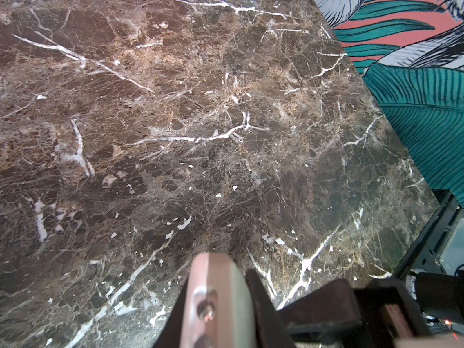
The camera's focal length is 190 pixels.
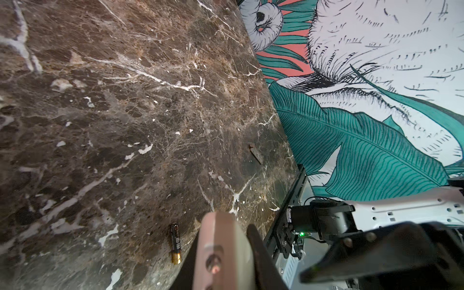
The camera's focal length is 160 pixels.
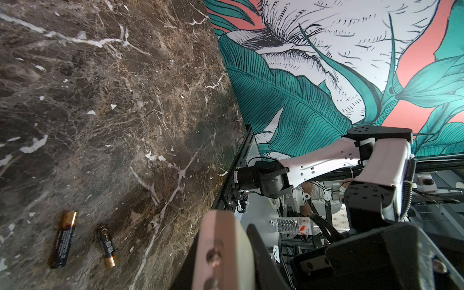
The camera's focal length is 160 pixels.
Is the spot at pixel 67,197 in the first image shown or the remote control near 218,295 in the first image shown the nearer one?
The remote control near 218,295 in the first image shown
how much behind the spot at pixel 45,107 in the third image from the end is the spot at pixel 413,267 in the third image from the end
16.2 cm
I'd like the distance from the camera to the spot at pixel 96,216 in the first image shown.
21.0 cm
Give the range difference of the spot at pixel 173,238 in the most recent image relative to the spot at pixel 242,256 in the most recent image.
20.6 cm
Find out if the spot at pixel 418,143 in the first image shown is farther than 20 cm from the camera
Yep
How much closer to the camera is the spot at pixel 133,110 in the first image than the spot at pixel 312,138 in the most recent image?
43.2 cm
